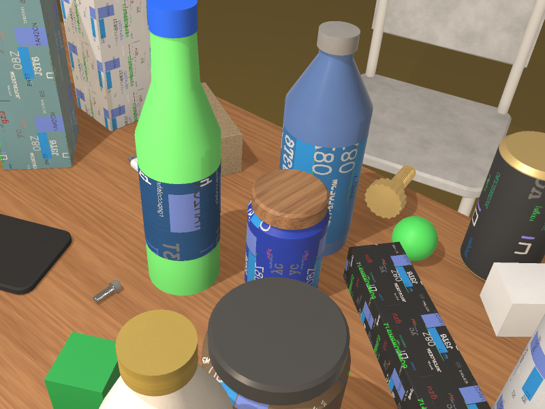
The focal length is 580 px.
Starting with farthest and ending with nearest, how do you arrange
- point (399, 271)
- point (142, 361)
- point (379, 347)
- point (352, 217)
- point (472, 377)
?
1. point (352, 217)
2. point (399, 271)
3. point (379, 347)
4. point (472, 377)
5. point (142, 361)

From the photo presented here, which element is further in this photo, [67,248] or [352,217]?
[352,217]

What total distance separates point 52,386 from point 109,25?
0.364m

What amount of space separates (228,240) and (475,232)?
0.706 feet

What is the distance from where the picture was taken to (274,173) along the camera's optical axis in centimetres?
44.4

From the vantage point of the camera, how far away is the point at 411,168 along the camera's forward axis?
0.589 m

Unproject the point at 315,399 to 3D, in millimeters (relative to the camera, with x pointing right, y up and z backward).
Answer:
(21, -96, -286)

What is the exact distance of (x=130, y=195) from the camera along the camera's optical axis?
569 mm

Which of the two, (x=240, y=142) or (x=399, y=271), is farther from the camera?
(x=240, y=142)

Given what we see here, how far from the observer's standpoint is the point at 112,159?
0.611 meters

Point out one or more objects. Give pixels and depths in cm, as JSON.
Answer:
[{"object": "jar", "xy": [278, 346], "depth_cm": 28.9}, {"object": "bolt", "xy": [107, 290], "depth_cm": 46.5}, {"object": "ball", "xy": [415, 237], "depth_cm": 49.7}, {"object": "cube", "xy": [82, 373], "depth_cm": 37.1}]

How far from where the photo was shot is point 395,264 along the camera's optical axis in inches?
18.37

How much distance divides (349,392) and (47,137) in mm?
372

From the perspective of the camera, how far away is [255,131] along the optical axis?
67.1 centimetres

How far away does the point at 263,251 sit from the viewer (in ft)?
1.424

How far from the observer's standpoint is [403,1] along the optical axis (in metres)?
1.541

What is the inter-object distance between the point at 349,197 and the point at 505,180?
0.400 ft

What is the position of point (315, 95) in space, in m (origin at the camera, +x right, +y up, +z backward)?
(0.032, 0.081, -0.431)
